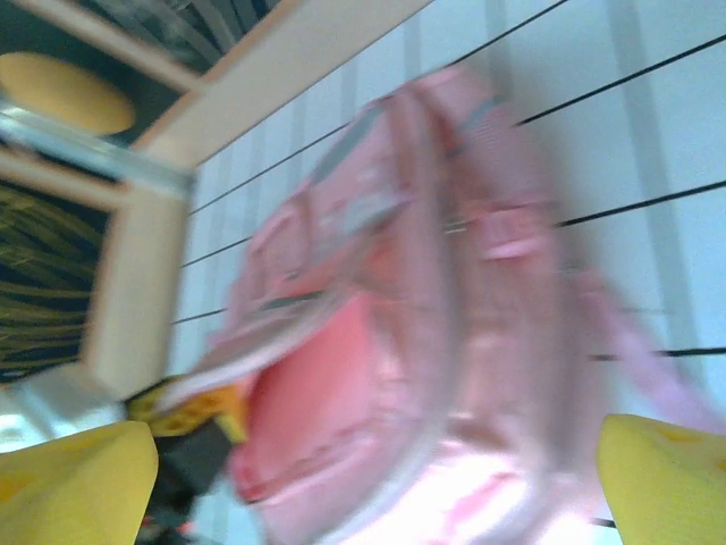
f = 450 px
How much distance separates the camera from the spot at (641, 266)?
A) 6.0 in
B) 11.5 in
B
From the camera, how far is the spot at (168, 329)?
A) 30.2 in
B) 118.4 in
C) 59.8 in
A
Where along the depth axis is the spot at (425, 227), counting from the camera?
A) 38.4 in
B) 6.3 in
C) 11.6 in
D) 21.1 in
C
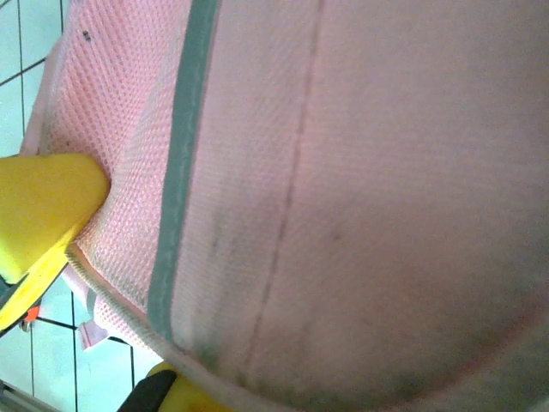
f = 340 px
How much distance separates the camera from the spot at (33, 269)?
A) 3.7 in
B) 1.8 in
A
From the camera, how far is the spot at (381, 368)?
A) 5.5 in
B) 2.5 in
B
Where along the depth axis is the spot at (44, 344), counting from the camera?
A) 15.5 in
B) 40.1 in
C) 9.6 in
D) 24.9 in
A
